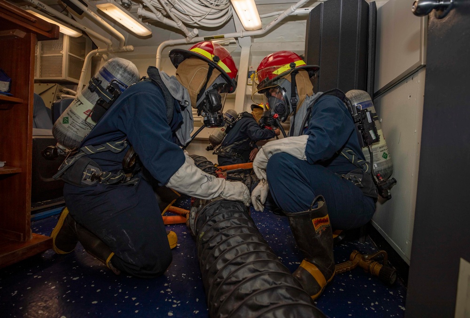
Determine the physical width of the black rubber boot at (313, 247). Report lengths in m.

Looks like 0.116 meters.

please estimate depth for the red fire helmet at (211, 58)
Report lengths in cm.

Its depth is about 137.8 centimeters.

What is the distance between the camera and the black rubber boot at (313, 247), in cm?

Somewhere near 107.5 centimeters.

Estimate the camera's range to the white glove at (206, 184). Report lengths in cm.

Around 115.4 centimeters.

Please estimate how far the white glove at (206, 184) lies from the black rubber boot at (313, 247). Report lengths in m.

Looks like 0.451 meters.

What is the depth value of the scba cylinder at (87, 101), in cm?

The camera is 125.2 centimeters from the scba cylinder at (87, 101).

